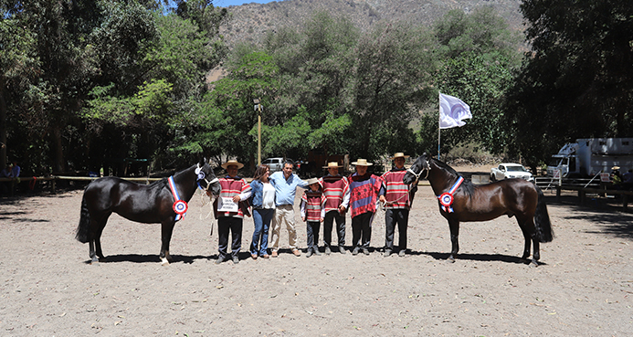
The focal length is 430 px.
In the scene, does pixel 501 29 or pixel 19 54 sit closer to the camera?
pixel 19 54

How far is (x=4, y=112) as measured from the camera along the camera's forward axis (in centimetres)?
2034

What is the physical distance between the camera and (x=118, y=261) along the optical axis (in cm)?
776

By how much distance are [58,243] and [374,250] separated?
22.8 ft

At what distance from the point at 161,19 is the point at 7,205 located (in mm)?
19175

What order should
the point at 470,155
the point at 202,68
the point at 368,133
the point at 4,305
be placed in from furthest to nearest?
the point at 470,155 → the point at 202,68 → the point at 368,133 → the point at 4,305

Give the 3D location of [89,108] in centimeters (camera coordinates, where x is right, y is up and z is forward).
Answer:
(-1338, 355, 2528)

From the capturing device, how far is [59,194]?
22680 mm

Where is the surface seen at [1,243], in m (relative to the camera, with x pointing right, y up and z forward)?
(-6.91, -1.64, 9.40)

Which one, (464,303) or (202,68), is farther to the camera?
(202,68)

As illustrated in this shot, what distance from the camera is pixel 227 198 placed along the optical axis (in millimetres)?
7457

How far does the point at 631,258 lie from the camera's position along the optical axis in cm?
813

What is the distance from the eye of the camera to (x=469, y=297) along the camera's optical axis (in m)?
5.78

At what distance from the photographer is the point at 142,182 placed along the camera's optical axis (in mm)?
24156

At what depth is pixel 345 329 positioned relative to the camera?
4720mm

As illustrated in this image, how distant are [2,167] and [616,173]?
94.2ft

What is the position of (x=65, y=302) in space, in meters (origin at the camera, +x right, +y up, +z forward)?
(-3.22, -1.72, 5.50)

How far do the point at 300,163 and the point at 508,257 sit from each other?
26.7 m

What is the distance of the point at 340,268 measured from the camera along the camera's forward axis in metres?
7.19

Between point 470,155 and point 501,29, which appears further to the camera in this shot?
point 470,155

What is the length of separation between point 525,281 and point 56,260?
8.00 m

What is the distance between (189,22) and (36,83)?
13.6 meters

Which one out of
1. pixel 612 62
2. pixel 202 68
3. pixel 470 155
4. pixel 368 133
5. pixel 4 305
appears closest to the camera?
pixel 4 305
